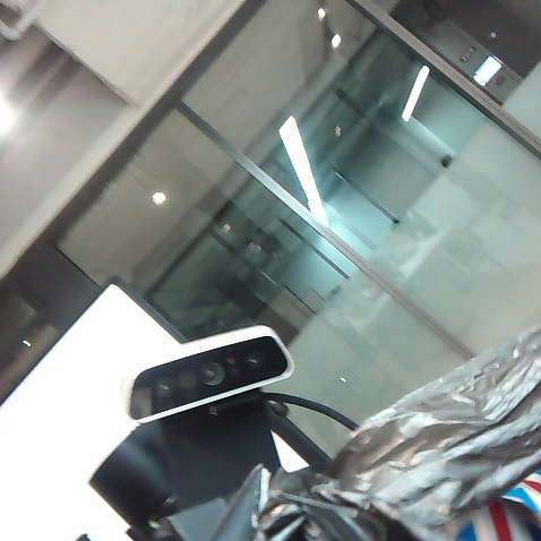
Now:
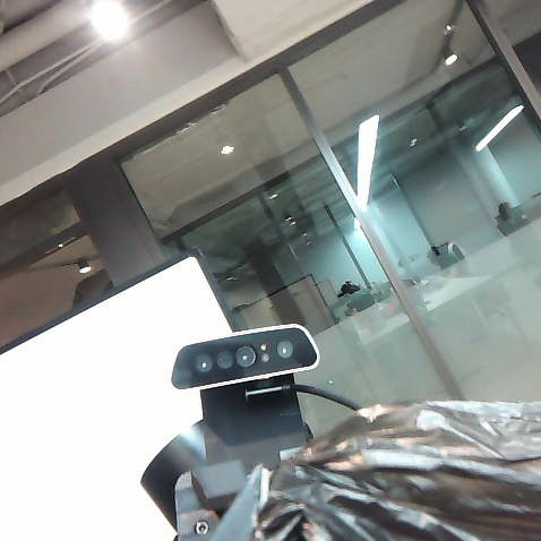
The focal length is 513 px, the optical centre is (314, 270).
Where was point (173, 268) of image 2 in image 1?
[99, 301]
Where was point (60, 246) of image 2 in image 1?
[27, 344]
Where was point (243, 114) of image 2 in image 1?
[156, 157]
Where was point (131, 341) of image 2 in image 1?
[85, 385]
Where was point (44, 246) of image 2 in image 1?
[13, 350]
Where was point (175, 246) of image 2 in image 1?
hidden
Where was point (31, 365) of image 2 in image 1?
[0, 444]
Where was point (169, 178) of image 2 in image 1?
[108, 242]
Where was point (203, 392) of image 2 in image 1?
moved
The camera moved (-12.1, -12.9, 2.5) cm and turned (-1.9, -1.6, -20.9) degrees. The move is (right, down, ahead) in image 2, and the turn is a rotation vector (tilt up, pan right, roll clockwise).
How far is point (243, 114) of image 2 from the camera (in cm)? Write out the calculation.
Same point in image 1: (156, 157)
Lens distortion: small
Without the rotation = (156, 157) rotated by (1.9, 1.6, 20.9) degrees = (224, 94)
Disparity in y = 94 - 114 = -20 px
Pixels from centre = 94 - 270 = -176 px
Depth = (focal length * move down - pixels from centre * move ahead) / disparity = (513 * (-12.9) - (-176) * 2.5) / (-20) = (-6617.7 - (-440)) / (-20) = -6177.7 / (-20) = 308.9 cm
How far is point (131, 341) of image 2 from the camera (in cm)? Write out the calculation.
Same point in image 1: (85, 385)
Lens distortion: small
Without the rotation = (85, 385) rotated by (1.9, 1.6, 20.9) degrees = (80, 281)
Disparity in y = 281 - 341 = -60 px
Pixels from centre = 281 - 270 = 11 px
Depth = (focal length * move down - pixels from centre * move ahead) / disparity = (513 * (-12.9) - 11 * 2.5) / (-60) = (-6617.7 - 27.5) / (-60) = -6645.2 / (-60) = 110.8 cm
